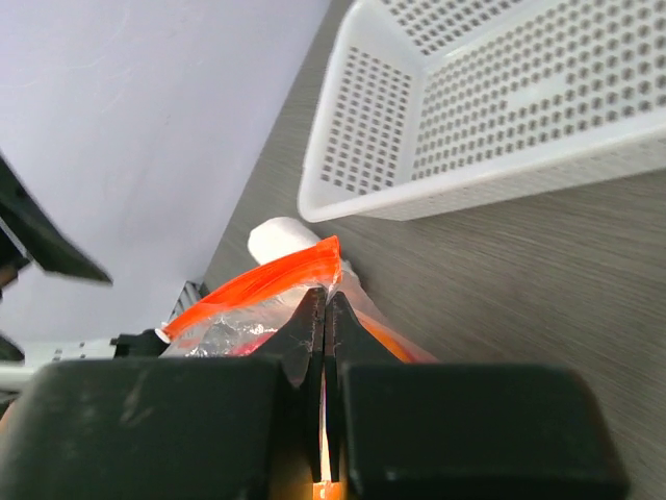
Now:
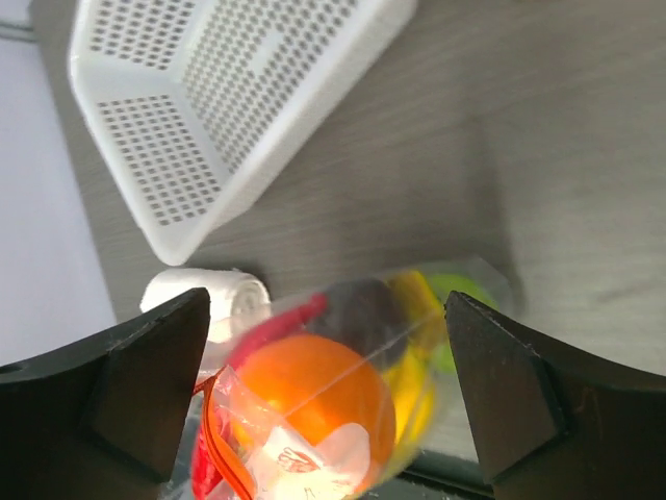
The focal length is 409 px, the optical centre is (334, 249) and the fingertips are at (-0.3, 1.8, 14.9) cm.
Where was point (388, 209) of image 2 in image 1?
[543, 325]
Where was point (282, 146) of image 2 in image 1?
[488, 183]
